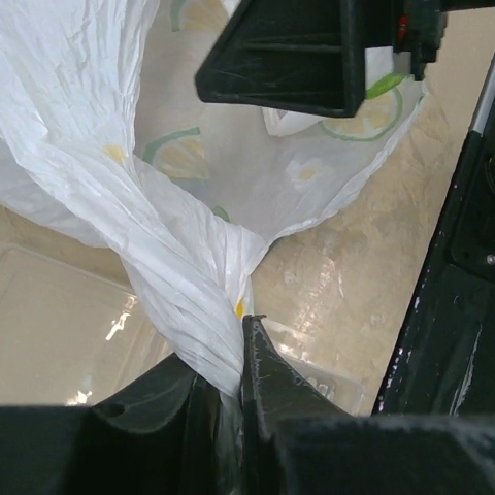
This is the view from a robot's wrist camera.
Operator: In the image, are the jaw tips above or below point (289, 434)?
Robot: The jaw tips appear above point (289, 434) in the image.
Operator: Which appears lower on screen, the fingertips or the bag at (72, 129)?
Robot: The fingertips are lower in the camera image.
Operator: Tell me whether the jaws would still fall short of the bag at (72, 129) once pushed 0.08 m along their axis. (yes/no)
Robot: No
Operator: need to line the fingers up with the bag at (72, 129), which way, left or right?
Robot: It's left for the bag at (72, 129).
